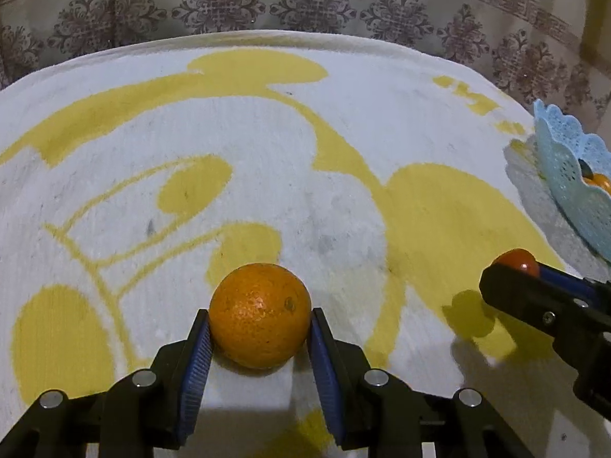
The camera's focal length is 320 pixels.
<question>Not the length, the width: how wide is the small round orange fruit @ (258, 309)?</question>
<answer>Just about 1.4 in.</answer>
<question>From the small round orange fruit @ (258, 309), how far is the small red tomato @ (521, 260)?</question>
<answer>It comes to 4.6 in.</answer>
